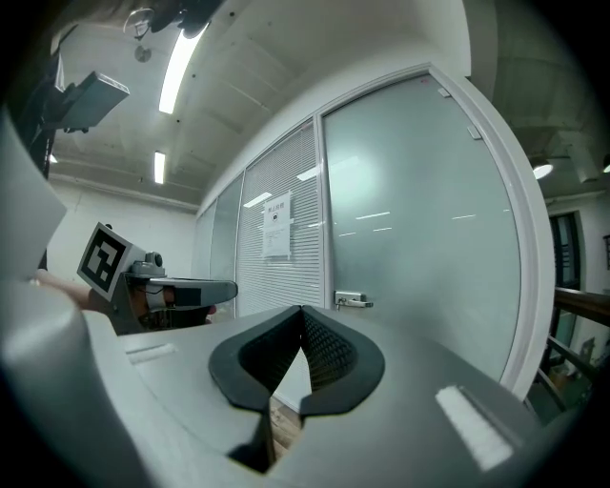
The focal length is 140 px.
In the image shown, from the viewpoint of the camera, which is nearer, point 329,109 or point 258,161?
point 329,109

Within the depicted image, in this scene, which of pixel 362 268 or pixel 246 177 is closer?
pixel 362 268

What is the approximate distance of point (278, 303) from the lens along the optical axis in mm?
915

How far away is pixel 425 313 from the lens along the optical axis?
0.43m

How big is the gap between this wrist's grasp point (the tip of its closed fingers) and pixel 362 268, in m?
0.60

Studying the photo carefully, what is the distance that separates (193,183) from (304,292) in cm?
467.2

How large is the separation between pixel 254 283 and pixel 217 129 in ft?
9.73

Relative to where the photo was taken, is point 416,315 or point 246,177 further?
point 246,177

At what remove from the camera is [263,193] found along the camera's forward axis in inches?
47.25

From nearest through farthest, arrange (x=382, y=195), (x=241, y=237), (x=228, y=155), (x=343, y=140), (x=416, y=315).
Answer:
(x=416, y=315) < (x=382, y=195) < (x=343, y=140) < (x=241, y=237) < (x=228, y=155)

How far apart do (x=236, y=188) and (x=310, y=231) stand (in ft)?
4.52

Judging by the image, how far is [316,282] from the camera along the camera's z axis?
740mm

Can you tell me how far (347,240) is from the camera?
0.70 meters

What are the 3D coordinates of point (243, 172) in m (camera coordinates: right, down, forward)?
(-0.770, -0.816, 1.600)

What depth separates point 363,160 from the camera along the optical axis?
0.68 meters

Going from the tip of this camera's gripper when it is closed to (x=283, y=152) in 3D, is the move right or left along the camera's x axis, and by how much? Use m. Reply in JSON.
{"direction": "left", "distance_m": 0.184}

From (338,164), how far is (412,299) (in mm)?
788

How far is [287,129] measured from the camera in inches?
43.95

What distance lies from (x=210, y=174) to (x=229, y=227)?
2.76m

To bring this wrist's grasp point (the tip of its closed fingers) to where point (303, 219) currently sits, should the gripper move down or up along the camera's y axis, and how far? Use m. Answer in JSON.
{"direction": "up", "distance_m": 0.171}

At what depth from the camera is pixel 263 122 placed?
1.52 metres

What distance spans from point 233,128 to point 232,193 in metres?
1.58

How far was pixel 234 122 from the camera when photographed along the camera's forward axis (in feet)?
6.71

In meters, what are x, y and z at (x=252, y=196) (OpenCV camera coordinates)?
(-0.533, -0.419, 1.342)

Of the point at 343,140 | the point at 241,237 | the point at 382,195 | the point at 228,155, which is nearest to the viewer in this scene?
the point at 382,195

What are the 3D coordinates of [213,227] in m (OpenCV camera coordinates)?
(-1.523, -0.197, 2.141)

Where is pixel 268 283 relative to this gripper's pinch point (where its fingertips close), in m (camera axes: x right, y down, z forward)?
(-0.269, 0.271, 0.901)
